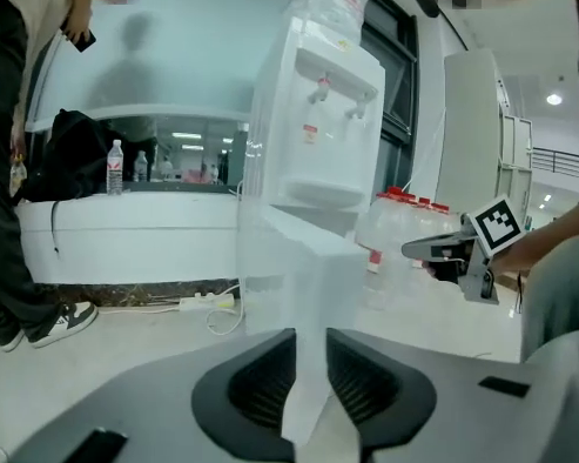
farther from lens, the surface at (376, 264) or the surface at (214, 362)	surface at (376, 264)
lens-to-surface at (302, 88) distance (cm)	32.9
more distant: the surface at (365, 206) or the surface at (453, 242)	surface at (365, 206)
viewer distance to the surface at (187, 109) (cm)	73.3
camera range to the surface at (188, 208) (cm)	54.6
